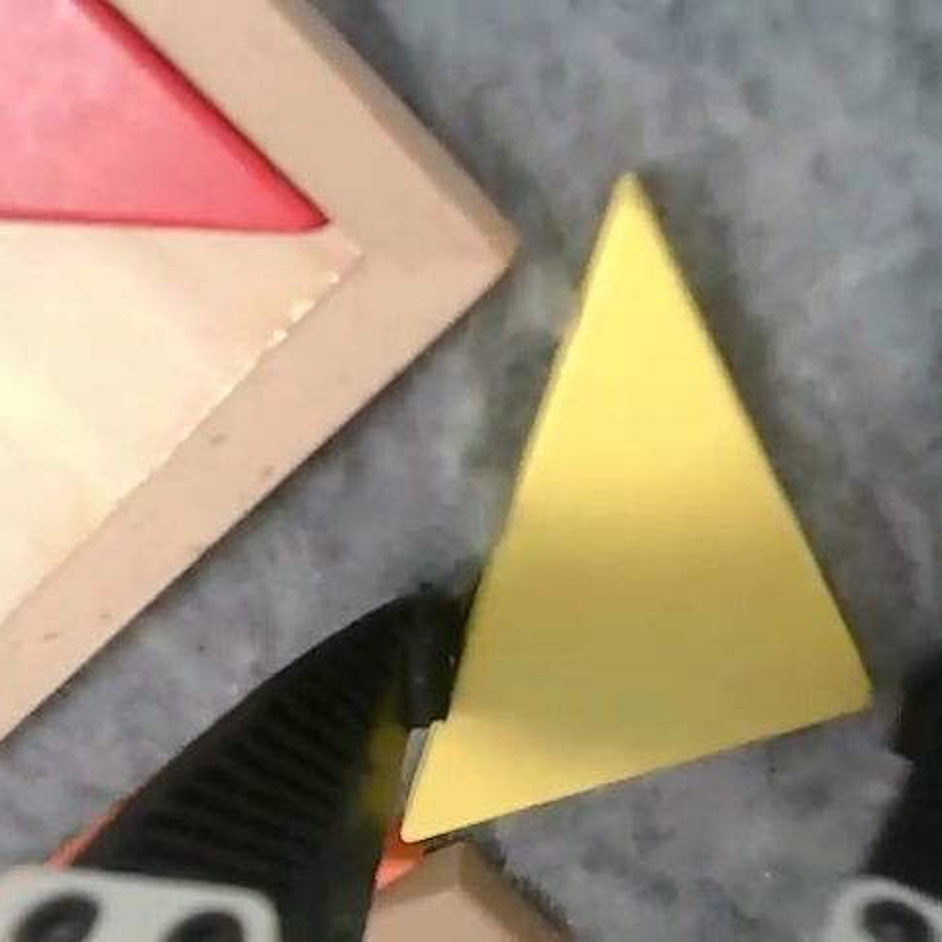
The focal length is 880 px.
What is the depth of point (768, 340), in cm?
9.1
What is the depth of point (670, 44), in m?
0.078
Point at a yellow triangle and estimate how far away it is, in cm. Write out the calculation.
Location: (658, 627)
Edge pixels: (514, 506), (839, 617)
Apparent size = √((839 - 514)² + (617 - 506)²) = 343 px
True size ≈ 4.0 cm
Depth = focal length × true size / apparent size = 880 × 4.0 / 343 = 10.3 cm
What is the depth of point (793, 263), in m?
0.087
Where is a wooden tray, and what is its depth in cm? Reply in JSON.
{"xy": [95, 393], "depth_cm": 9.7}
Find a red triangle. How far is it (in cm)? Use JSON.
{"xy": [16, 108], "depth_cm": 7.5}
